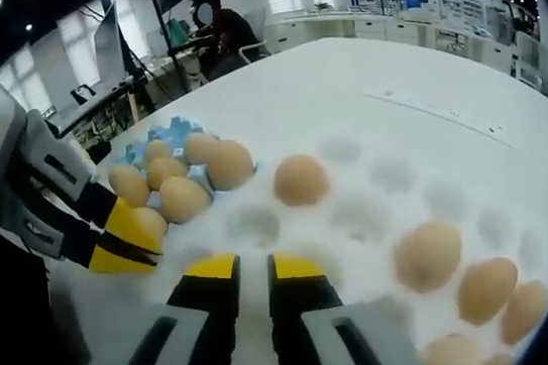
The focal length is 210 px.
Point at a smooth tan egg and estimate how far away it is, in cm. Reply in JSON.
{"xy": [301, 185], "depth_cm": 14.4}
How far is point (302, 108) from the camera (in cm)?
33.4
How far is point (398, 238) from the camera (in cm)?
10.2
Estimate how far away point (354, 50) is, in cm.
58.8
